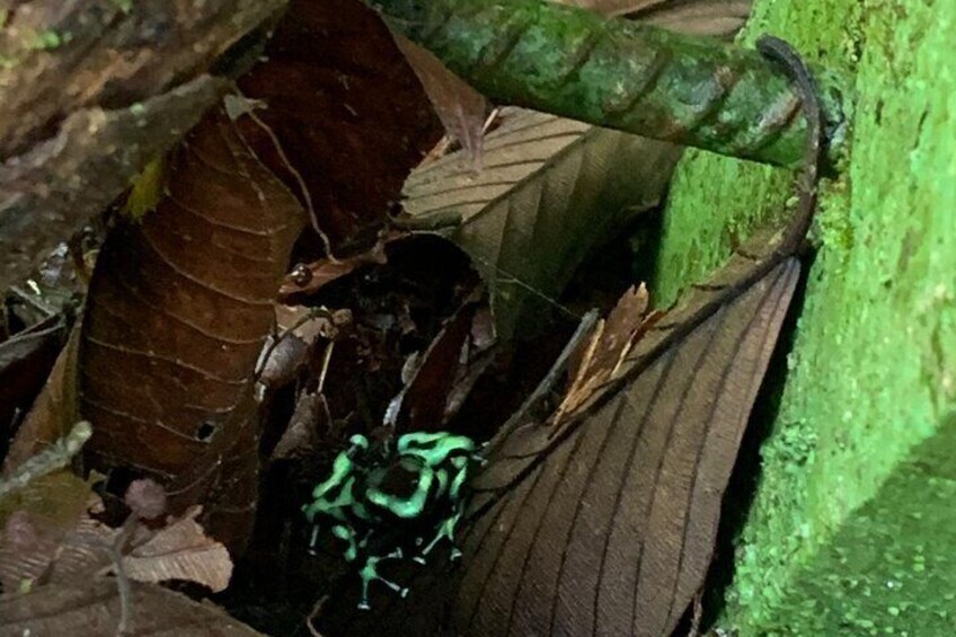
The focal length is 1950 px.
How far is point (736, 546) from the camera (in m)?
0.403
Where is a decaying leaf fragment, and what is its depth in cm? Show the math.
Position in the image: (189, 326)
Edges: (173, 512), (220, 109)
Apparent span = sqrt((220 - 173)**2 + (512 - 109)**2) = 406 px
Physical span ~ 8.3 cm
Depth = focal length * physical span / apparent span = 1950 * 8.3 / 406 = 39.9 cm
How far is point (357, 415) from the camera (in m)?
0.480
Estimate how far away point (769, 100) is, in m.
0.384
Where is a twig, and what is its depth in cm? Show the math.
Position in the image: (549, 375)
Edges: (493, 447), (596, 310)
Apparent span = sqrt((596 - 493)**2 + (447 - 310)**2) = 171 px
Physical span ~ 3.8 cm
Depth = focal length * physical span / apparent span = 1950 * 3.8 / 171 = 43.3 cm
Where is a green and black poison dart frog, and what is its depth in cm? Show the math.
Position in the image: (392, 500)
Edges: (311, 547), (476, 445)
Apparent span = sqrt((476 - 311)**2 + (547 - 445)**2) = 194 px
Physical span ~ 4.4 cm
Depth = focal length * physical span / apparent span = 1950 * 4.4 / 194 = 44.2 cm
